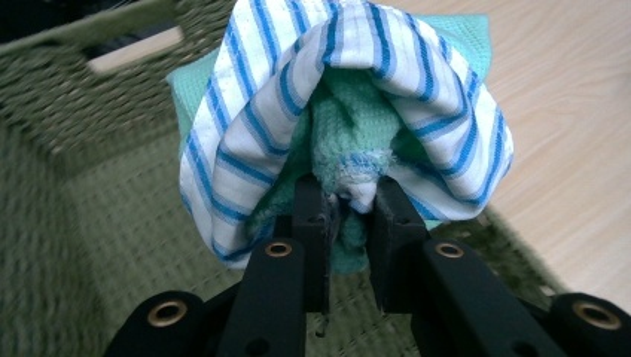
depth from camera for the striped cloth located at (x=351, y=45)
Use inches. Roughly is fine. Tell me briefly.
About 3 in from the camera.
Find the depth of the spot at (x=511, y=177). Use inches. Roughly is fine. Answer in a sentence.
Its depth is about 12 in.
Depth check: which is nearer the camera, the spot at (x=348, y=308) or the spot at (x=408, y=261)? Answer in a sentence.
The spot at (x=408, y=261) sits closer.
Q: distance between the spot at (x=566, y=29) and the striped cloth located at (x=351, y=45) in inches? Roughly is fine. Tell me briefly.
Estimated: 19 in.
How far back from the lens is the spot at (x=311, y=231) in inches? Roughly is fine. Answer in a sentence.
I'd estimate 3 in.
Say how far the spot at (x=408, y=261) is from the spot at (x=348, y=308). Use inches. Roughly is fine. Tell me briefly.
approx 8 in
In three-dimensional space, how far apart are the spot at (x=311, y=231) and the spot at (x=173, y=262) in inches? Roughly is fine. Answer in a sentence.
That's roughly 9 in.
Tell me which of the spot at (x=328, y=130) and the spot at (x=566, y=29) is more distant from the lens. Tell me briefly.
The spot at (x=566, y=29).
